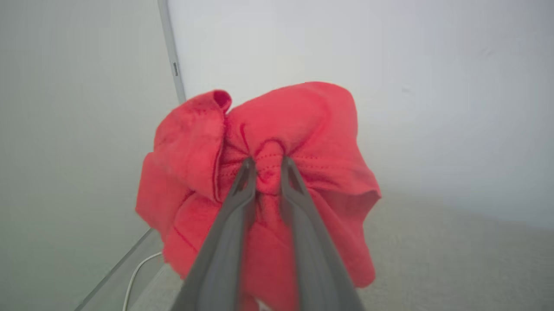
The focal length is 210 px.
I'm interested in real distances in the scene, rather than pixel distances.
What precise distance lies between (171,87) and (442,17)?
2.220 feet

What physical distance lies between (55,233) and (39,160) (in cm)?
16.0

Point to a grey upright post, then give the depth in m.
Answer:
(171, 52), 0.614 m

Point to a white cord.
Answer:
[131, 280]

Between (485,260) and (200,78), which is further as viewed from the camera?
(200,78)

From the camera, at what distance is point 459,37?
36.9cm

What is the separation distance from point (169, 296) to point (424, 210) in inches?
16.96

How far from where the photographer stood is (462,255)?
294mm

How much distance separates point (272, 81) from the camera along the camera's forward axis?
0.567m

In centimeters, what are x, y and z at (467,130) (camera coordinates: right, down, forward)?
(40.6, -3.9, 42.9)

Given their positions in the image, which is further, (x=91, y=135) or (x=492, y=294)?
(x=91, y=135)

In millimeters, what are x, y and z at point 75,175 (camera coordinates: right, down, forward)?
(-414, 55, 422)

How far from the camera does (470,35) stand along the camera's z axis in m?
0.361

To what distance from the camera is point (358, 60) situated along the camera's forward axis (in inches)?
18.05

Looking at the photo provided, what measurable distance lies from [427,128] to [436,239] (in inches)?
9.82

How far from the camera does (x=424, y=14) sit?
14.81 inches

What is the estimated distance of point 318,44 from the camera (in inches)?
18.75

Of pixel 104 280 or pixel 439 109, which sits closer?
pixel 439 109

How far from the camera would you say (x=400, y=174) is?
1.760ft

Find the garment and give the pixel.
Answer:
(311,125)
